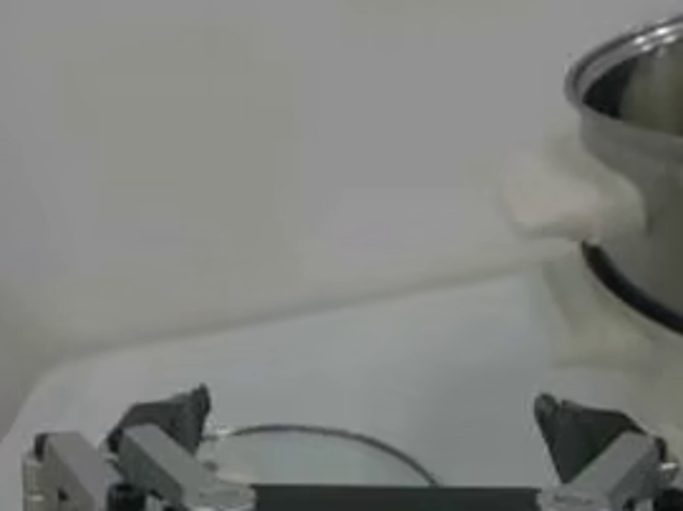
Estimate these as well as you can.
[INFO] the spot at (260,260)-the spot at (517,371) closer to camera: the spot at (517,371)
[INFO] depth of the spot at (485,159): 65.3 centimeters
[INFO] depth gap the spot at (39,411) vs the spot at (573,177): 34.3 centimeters
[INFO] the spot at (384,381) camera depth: 58.4 centimeters
